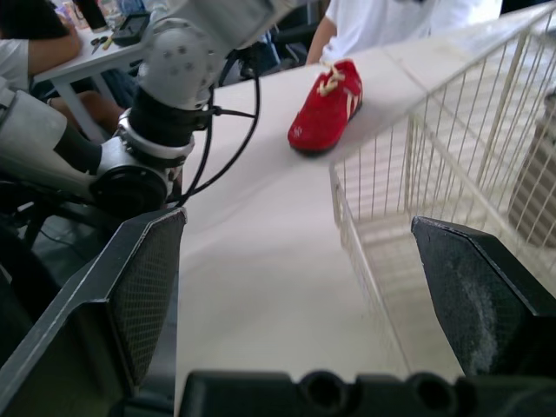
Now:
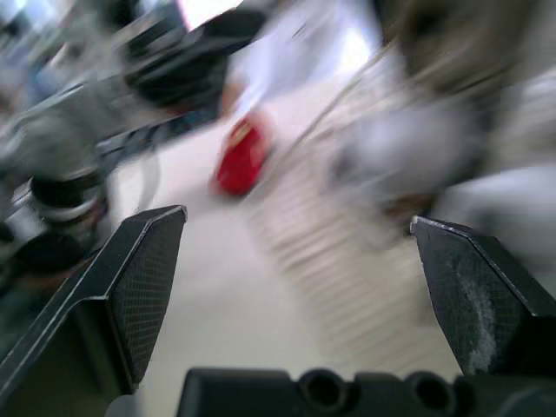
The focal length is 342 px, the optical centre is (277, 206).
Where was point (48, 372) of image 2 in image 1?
on the gripper
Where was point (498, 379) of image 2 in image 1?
on the gripper
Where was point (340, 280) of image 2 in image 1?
hidden
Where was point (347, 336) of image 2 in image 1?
[427, 337]
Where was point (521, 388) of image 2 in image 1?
on the gripper
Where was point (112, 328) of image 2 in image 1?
on the gripper
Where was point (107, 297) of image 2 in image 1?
on the gripper
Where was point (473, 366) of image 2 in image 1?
on the gripper
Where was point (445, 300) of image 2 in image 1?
on the gripper
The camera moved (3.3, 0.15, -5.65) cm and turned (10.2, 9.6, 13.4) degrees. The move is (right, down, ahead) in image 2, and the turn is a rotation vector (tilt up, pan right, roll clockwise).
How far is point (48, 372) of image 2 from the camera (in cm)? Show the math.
In image 1: it moves with the camera, so can't triangulate
Estimated depth ≈ 5.6 cm
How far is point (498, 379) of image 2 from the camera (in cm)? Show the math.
In image 1: it moves with the camera, so can't triangulate
Estimated depth ≈ 5.1 cm
